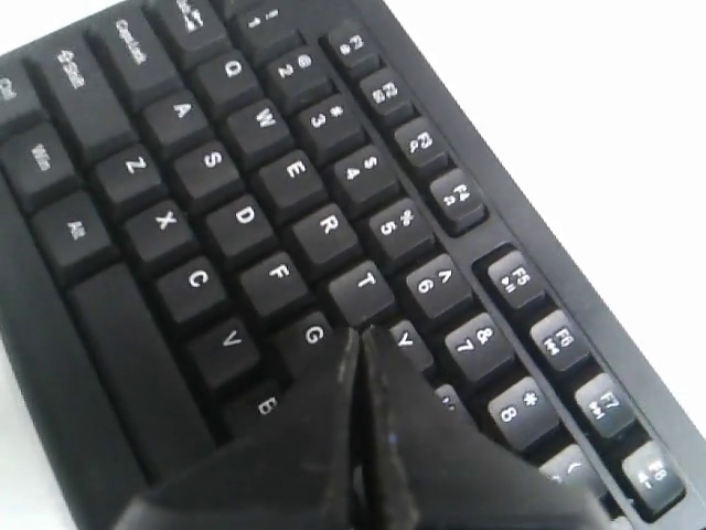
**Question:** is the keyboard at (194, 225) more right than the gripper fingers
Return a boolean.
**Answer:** False

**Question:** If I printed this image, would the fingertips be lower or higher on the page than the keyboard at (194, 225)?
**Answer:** Lower

